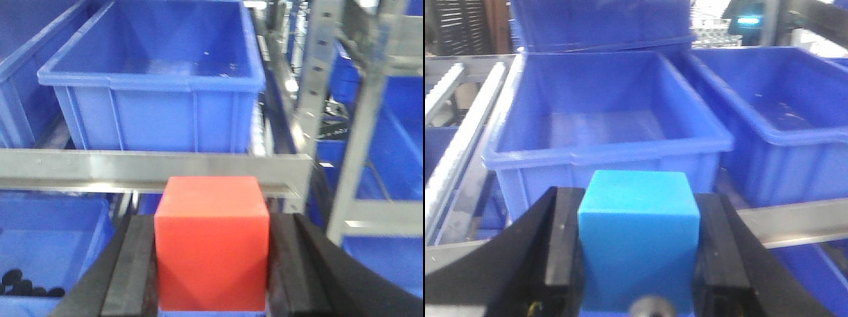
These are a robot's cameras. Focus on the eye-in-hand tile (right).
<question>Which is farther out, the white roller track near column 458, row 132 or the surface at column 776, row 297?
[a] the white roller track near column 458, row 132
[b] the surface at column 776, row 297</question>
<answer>a</answer>
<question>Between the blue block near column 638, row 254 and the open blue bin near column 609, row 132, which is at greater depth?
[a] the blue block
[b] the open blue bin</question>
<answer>b</answer>
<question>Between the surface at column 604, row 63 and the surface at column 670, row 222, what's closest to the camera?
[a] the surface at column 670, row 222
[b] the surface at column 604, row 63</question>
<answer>a</answer>
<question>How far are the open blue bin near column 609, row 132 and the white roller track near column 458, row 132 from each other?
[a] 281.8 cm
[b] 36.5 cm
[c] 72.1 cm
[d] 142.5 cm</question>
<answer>b</answer>
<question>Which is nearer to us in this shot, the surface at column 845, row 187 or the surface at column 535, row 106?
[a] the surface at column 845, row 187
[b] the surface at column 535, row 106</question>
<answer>a</answer>
